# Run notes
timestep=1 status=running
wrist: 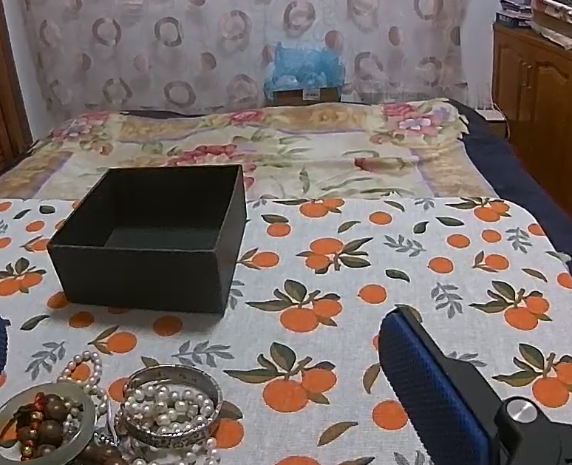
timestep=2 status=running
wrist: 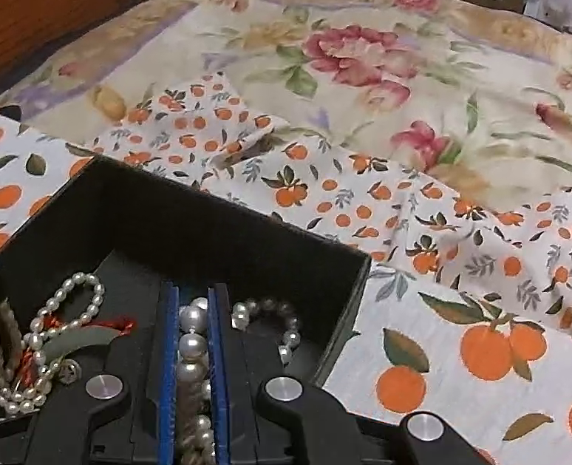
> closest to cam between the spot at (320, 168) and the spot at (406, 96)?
spot at (320, 168)
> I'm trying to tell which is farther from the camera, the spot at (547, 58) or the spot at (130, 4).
spot at (130, 4)
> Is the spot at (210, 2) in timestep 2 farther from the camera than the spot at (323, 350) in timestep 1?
Yep.
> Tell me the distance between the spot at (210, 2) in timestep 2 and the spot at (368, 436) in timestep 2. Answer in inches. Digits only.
45.8
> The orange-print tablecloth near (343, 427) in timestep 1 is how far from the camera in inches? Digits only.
9.4
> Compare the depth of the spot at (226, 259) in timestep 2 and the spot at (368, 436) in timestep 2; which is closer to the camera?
spot at (368, 436) in timestep 2
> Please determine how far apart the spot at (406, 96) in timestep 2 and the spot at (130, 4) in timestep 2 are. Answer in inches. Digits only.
31.5
